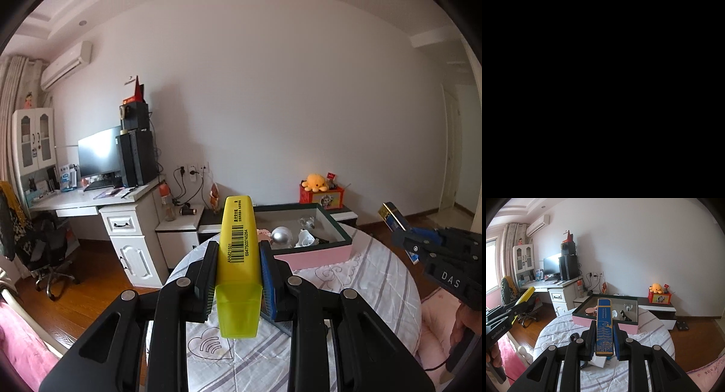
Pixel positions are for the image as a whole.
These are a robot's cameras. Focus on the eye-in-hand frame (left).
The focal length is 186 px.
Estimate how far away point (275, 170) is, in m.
1.435
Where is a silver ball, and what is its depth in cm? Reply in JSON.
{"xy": [281, 234], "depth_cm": 39.7}
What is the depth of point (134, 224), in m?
0.974
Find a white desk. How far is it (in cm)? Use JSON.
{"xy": [121, 217], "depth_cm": 95.4}
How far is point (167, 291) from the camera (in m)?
0.067
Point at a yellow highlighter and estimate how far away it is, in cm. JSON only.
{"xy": [239, 241], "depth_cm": 11.0}
